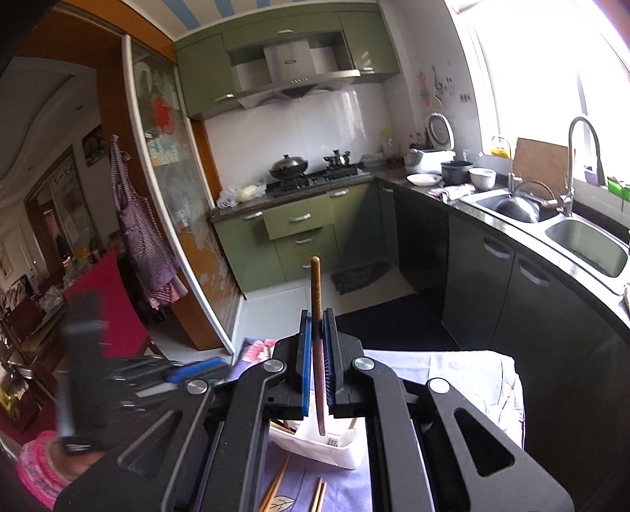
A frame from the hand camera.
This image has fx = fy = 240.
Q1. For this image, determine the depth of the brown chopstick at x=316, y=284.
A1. 0.12 m

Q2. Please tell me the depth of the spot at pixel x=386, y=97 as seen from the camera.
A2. 1.89 m

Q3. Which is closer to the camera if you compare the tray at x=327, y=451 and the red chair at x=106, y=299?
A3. the tray

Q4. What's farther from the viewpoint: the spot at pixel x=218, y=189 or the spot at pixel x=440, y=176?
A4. the spot at pixel x=218, y=189

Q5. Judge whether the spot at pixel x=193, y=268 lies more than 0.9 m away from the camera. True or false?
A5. true

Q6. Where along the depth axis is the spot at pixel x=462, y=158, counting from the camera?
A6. 1.29 m

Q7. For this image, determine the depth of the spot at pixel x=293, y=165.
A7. 1.78 m

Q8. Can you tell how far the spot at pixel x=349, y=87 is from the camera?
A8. 1.85 m

